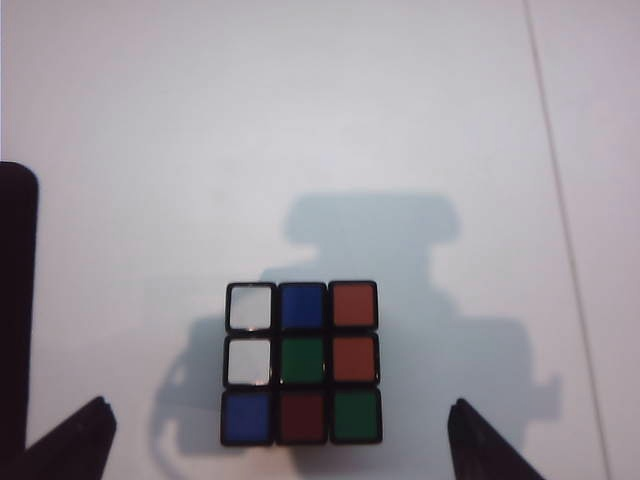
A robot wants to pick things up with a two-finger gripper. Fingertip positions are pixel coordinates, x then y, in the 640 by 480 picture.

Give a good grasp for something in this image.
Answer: [[210, 357], [396, 356]]

